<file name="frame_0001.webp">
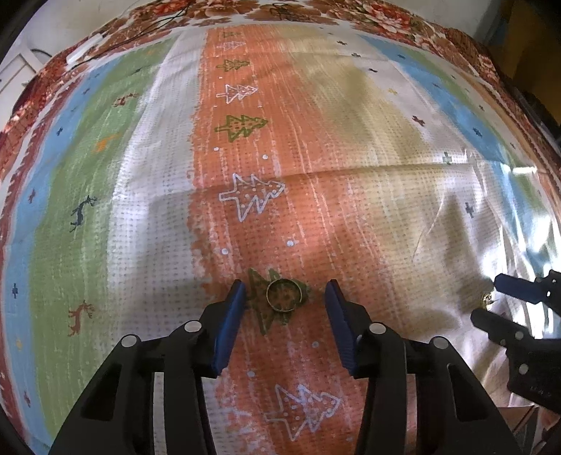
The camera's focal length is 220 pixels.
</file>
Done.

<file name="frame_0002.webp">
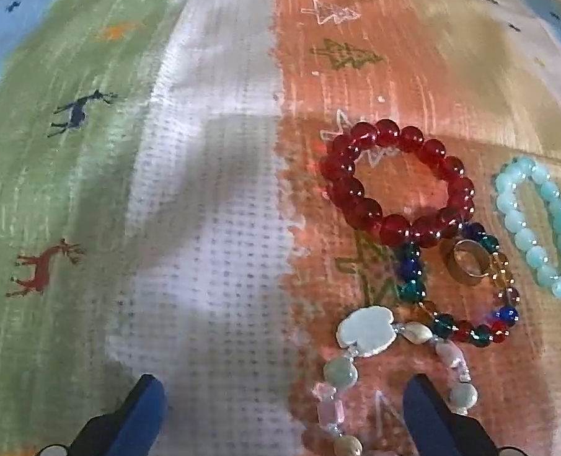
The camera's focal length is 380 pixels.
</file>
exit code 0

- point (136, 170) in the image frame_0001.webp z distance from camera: 146 mm.
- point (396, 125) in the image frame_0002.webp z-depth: 183 mm.
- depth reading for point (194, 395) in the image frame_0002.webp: 114 mm.
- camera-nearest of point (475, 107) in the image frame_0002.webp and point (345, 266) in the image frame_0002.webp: Point (345, 266) in the image frame_0002.webp.
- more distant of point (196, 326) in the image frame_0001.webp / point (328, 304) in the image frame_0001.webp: Point (328, 304) in the image frame_0001.webp.
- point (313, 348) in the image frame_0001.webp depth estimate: 108 mm.
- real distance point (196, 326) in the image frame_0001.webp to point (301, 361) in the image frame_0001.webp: 63 mm.
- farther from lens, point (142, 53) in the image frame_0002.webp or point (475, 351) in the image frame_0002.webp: Point (142, 53) in the image frame_0002.webp.
